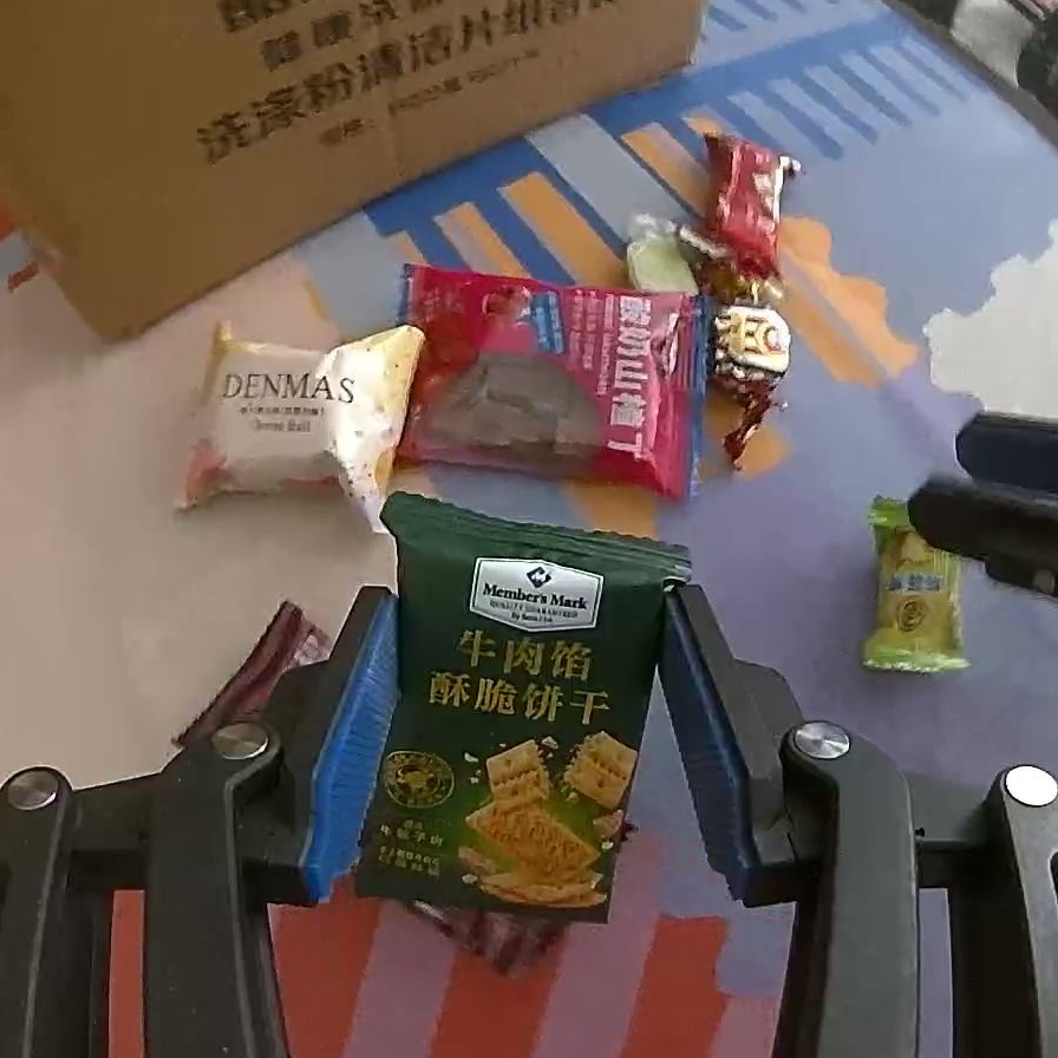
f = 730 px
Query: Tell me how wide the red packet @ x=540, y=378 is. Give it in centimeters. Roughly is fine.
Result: Approximately 5 cm.
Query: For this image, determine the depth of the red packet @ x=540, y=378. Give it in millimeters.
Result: Approximately 180 mm.
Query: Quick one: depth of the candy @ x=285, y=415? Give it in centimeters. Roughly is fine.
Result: Approximately 16 cm.
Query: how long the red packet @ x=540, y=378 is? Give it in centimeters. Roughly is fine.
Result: Approximately 7 cm.
